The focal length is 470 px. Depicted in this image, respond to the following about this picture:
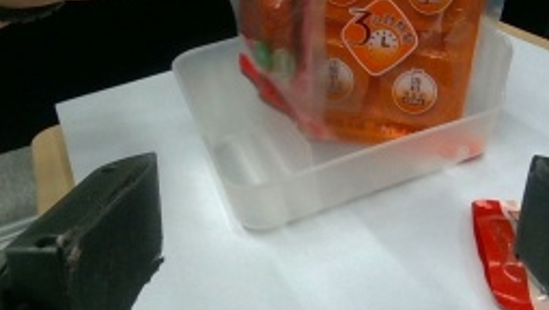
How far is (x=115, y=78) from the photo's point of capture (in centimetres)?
135.9

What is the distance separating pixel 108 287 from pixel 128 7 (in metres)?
1.295

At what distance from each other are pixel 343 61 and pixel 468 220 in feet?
0.527

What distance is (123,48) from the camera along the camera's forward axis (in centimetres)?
130.9

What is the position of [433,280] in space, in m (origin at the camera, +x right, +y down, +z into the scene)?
(0.100, 0.079, 0.288)

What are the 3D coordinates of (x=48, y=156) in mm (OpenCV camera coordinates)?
(-230, 1, 485)

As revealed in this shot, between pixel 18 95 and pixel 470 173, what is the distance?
1.333 metres

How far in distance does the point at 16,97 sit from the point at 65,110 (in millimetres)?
978

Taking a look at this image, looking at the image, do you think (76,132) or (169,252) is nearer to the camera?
(169,252)

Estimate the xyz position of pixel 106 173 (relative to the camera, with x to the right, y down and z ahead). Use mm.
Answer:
(-30, 3, 85)

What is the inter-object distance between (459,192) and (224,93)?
0.213 meters

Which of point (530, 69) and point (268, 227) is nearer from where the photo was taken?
point (268, 227)

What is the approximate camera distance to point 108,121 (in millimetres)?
490

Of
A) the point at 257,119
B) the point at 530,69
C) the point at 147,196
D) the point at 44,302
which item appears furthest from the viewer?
the point at 530,69

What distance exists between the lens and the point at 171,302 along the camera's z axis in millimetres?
301

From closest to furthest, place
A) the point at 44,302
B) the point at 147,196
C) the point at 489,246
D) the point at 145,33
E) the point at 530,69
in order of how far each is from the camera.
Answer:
the point at 44,302 < the point at 147,196 < the point at 489,246 < the point at 530,69 < the point at 145,33

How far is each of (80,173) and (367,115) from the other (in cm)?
25.9

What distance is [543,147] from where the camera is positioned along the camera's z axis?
0.376 m

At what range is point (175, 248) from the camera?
33.8cm

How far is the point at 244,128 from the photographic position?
43.4 centimetres

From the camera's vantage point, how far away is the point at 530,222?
87 mm

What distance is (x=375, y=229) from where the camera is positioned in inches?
12.95

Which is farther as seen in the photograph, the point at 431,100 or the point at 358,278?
the point at 431,100
